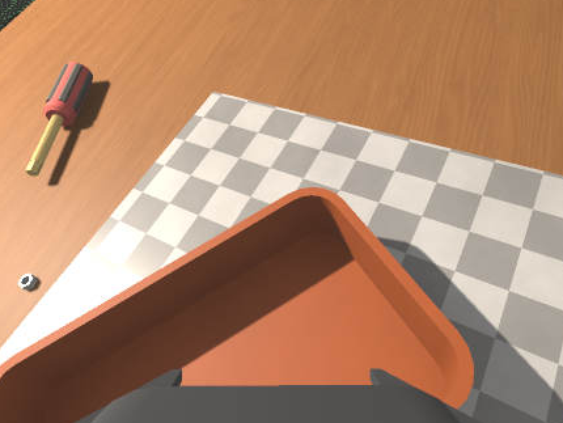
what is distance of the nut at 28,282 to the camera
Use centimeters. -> I'd estimate 27.9 cm.
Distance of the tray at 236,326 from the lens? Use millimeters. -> Its depth is about 233 mm.
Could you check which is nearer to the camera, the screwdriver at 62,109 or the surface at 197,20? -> I'd say the screwdriver at 62,109.
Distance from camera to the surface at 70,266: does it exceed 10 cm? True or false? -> True.
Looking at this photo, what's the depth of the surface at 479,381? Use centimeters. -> I'd estimate 19.7 cm.
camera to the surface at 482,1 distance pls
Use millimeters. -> I'd estimate 356 mm.
